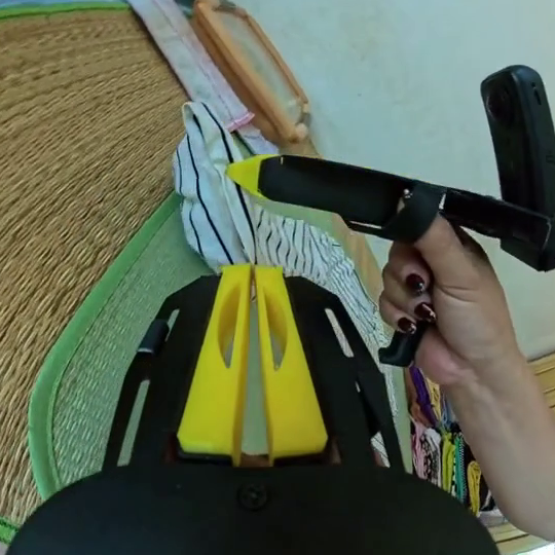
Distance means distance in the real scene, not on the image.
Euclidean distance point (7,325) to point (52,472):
13.5 centimetres
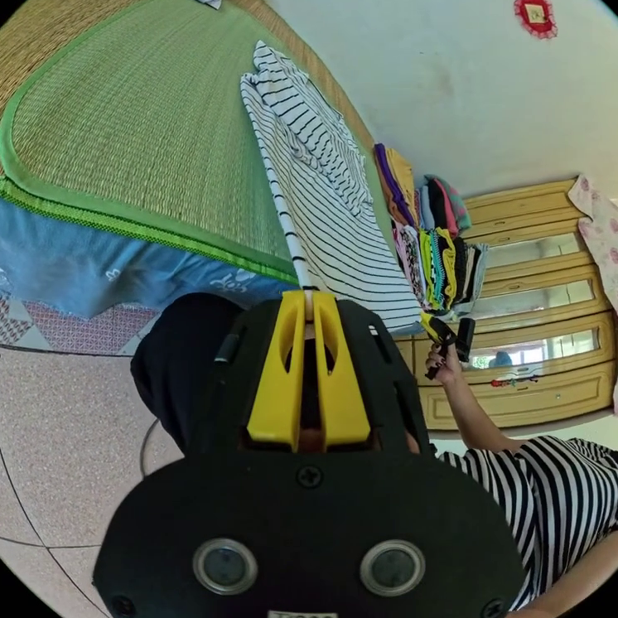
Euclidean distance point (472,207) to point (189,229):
291.1 centimetres
